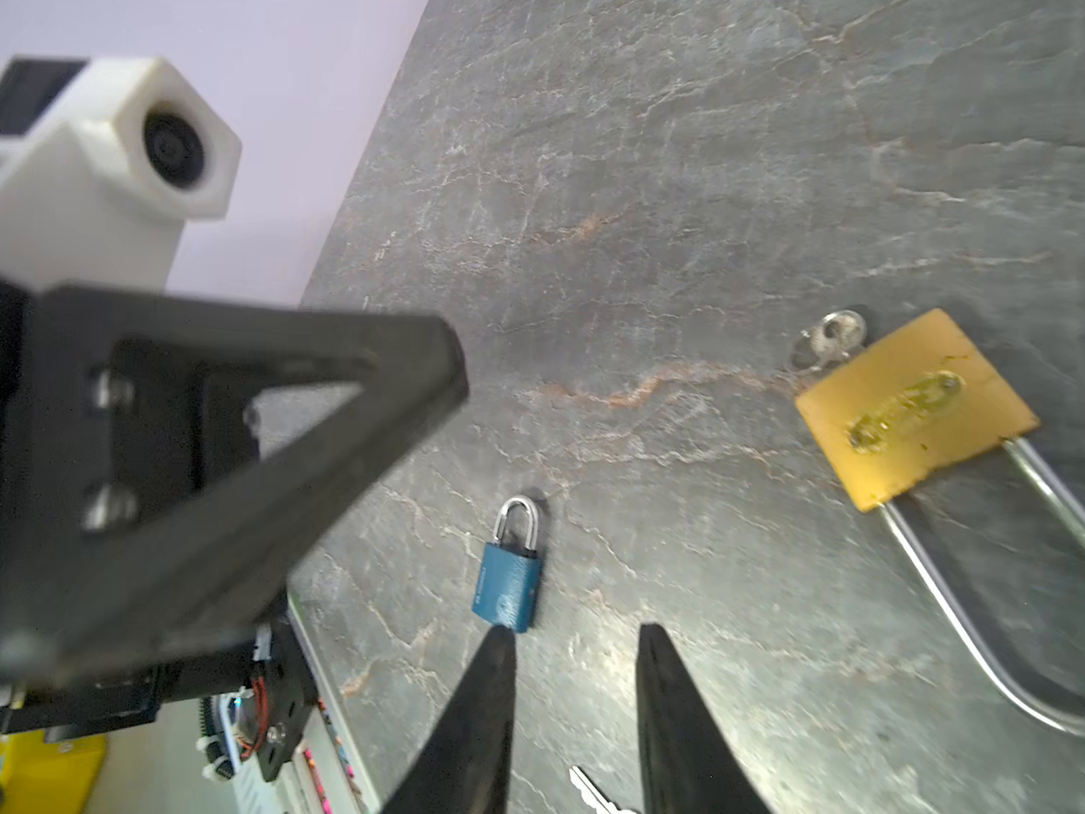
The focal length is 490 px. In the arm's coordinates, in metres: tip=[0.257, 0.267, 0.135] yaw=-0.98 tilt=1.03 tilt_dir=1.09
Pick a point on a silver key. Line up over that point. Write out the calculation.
Silver key: pixel (588, 796)
Going straight down, the gripper lands at: (569, 652)
Offset right in the picture ≈ -0.090 m (measured parallel to the ground, though from here the point appears right of the landing spot)
Offset up in the picture ≈ -0.068 m
Picture right, in the arm's axes = (cos(yaw), sin(yaw)) = (cos(-0.98), sin(-0.98)) = (0.557, -0.830)
Picture up, in the arm's axes = (-sin(yaw), cos(yaw)) = (0.830, 0.557)
Move = offset right * picture right + offset up * picture up = -0.090 * (0.557, -0.830) + (-0.068) * (0.830, 0.557) = (-0.107, 0.037) m
Target = tip + move = (0.257, 0.267) + (-0.107, 0.037) = (0.150, 0.304) m
Distance to move = sqrt((-0.107)^2 + 0.037^2) = 0.113 m
Lined up before moving (within 0.02 m)? 0.113 >= 0.02, so no
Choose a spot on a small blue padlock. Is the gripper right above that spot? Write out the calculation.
Small blue padlock: pixel (510, 569)
Going straight down, the gripper lands at: (569, 652)
Offset right in the picture ≈ -0.128 m
Offset up in the picture ≈ 0.018 m
Picture right, in the arm's axes = (cos(yaw), sin(yaw)) = (cos(-0.98), sin(-0.98)) = (0.557, -0.830)
Picture up, in the arm's axes = (-sin(yaw), cos(yaw)) = (0.830, 0.557)
Move = offset right * picture right + offset up * picture up = -0.128 * (0.557, -0.830) + 0.018 * (0.830, 0.557) = (-0.056, 0.116) m
Target = tip + move = (0.257, 0.267) + (-0.056, 0.116) = (0.201, 0.383) m
Distance to move = sqrt((-0.056)^2 + 0.116^2) = 0.129 m
Lined up (within 0.02 m)? 0.129 >= 0.02, so no
